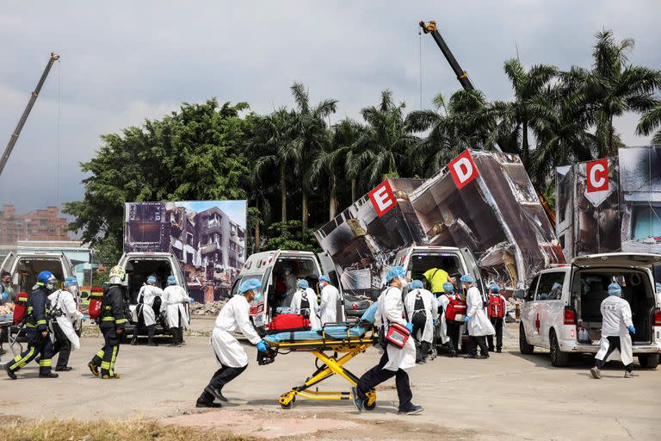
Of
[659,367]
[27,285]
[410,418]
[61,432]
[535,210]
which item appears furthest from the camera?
[535,210]

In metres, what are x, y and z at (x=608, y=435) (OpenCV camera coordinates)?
(2.78, 2.14, 7.71)

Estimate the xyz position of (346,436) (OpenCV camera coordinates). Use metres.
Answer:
(0.15, 2.09, 7.48)

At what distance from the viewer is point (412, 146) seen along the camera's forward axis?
47.1 m

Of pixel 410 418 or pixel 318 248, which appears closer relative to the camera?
pixel 410 418

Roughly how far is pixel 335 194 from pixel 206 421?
139ft

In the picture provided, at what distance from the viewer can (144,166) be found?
50594 millimetres

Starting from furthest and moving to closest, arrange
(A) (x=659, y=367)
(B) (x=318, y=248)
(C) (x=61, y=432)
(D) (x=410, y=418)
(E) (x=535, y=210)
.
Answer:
1. (B) (x=318, y=248)
2. (E) (x=535, y=210)
3. (A) (x=659, y=367)
4. (D) (x=410, y=418)
5. (C) (x=61, y=432)

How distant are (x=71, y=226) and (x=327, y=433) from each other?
48079 millimetres

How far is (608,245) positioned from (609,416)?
28673 millimetres

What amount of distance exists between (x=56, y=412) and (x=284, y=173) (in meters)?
42.3

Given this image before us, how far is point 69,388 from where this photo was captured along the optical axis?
438 inches

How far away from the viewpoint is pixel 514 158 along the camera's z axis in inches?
1448

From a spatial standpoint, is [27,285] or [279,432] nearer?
[279,432]

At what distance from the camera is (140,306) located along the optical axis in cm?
1895

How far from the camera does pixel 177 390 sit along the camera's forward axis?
10.9 meters

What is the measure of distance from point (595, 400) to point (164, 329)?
38.4 ft

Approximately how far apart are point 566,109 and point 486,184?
8.64 m

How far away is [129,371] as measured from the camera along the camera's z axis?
43.7ft

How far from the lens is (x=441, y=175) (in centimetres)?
3775

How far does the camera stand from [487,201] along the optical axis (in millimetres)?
36156

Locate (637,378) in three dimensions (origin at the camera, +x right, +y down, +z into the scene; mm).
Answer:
(5082, 2616, 12805)

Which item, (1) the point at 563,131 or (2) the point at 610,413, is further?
(1) the point at 563,131
